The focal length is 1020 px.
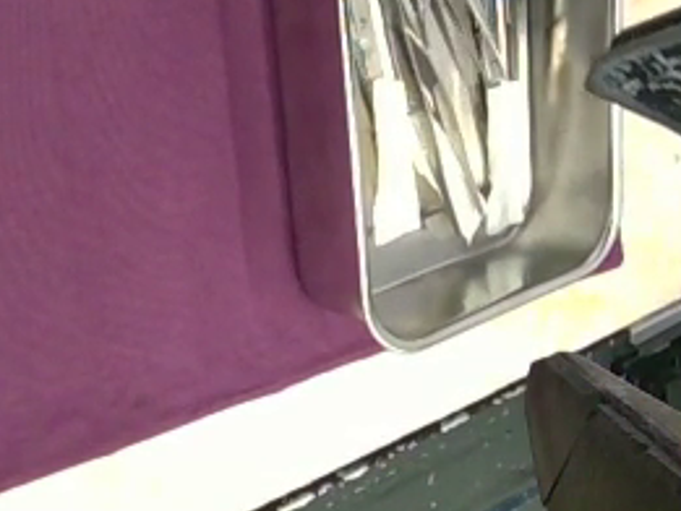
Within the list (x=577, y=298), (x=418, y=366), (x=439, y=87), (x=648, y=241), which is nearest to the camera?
(x=439, y=87)

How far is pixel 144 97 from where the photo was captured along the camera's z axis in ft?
1.115

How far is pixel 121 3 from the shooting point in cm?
32.7

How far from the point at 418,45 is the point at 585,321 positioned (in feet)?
0.659

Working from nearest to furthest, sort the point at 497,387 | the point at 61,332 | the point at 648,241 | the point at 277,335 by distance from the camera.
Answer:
the point at 61,332, the point at 277,335, the point at 497,387, the point at 648,241

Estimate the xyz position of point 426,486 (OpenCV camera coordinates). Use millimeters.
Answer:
(39, 108, 483)

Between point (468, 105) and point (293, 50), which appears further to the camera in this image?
point (468, 105)

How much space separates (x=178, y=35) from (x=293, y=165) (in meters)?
0.068

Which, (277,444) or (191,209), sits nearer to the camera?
(191,209)

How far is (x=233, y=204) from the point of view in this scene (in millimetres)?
374

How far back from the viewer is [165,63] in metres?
0.343

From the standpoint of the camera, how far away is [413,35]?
1.376 ft

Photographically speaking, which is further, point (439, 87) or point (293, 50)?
point (439, 87)

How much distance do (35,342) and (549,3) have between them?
0.911 ft

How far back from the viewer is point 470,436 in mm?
499

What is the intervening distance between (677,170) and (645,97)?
271 millimetres

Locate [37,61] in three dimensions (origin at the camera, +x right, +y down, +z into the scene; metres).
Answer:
(-0.095, -0.061, 0.311)

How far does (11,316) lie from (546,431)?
0.220 meters

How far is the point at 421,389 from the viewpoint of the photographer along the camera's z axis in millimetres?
470

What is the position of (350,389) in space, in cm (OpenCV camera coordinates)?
(0.4, 5.7, 43.8)

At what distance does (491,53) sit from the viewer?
45.0cm

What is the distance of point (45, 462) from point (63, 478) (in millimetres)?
14

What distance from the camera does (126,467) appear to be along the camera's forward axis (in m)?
0.365
